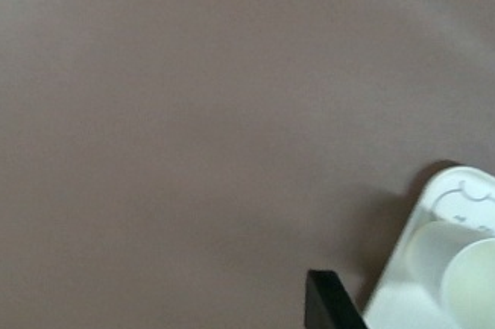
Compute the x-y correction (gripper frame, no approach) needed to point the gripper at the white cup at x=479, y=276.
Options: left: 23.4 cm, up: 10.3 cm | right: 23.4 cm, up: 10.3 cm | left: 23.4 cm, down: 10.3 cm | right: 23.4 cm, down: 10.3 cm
right: 23.4 cm, down: 10.3 cm
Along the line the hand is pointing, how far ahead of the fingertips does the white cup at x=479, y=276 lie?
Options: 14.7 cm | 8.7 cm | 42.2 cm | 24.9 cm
24.9 cm
